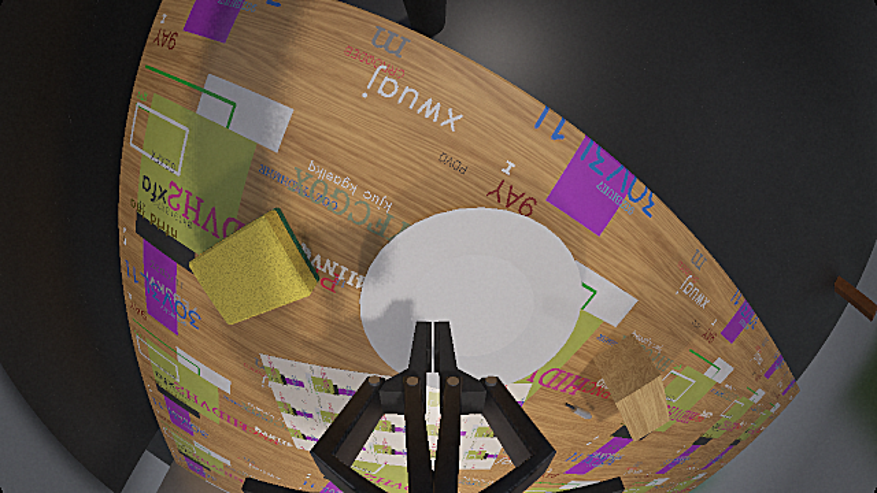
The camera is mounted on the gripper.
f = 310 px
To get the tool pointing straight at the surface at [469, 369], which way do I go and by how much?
Right: 33 mm / down: 109 mm
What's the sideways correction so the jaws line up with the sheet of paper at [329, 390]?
Left: 117 mm
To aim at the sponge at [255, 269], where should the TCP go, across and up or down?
Left: 140 mm / up: 4 mm
